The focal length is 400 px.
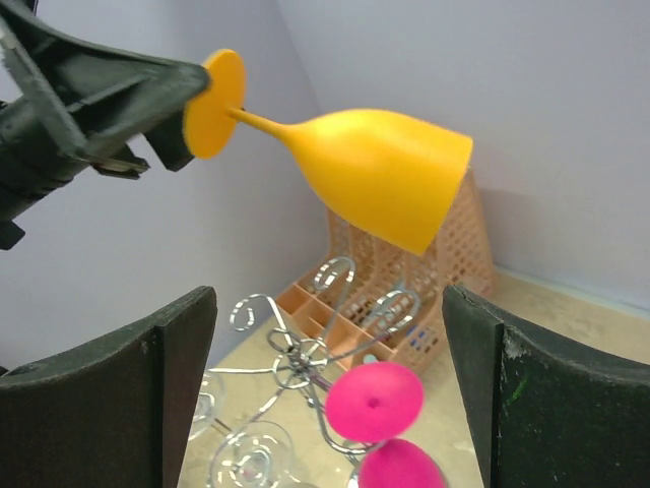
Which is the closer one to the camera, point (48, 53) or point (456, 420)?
point (48, 53)

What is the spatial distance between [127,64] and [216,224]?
2.168ft

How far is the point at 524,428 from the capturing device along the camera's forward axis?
87 millimetres

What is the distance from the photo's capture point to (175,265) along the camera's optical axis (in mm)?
842

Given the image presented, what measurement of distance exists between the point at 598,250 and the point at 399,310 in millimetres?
343

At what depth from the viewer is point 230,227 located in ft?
2.932

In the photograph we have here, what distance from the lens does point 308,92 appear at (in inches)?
36.40

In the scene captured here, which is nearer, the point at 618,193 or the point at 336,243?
the point at 618,193

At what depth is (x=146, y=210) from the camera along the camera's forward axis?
0.782m

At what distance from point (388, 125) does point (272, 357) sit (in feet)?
2.356

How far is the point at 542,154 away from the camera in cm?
61.0

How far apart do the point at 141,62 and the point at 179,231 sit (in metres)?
0.639

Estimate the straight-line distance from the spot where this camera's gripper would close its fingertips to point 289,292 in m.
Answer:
0.738

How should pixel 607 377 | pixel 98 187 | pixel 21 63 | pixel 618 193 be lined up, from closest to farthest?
pixel 607 377 → pixel 21 63 → pixel 618 193 → pixel 98 187

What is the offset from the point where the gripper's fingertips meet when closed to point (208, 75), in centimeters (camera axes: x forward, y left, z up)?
(8.2, 7.1, 11.7)

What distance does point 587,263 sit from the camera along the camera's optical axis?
2.206ft

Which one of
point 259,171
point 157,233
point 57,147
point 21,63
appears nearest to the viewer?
point 21,63

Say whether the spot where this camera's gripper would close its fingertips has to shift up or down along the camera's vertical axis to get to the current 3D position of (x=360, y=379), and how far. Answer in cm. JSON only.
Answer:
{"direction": "down", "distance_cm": 8.9}

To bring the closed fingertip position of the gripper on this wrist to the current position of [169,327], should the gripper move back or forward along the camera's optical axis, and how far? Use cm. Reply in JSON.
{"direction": "back", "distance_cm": 4.4}

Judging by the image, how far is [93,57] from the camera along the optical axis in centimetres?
22.8

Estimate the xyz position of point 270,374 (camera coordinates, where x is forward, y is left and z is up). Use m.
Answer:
(0.829, 0.127, -0.260)

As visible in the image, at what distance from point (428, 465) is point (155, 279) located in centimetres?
67.6

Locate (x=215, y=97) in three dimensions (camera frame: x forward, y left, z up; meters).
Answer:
(0.252, 0.074, 0.097)

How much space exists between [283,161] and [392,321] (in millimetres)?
451

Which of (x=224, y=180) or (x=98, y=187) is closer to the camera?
(x=98, y=187)

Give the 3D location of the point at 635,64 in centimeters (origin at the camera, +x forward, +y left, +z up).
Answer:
(45.4, -35.0, 21.3)

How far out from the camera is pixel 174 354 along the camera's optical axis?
0.109 meters
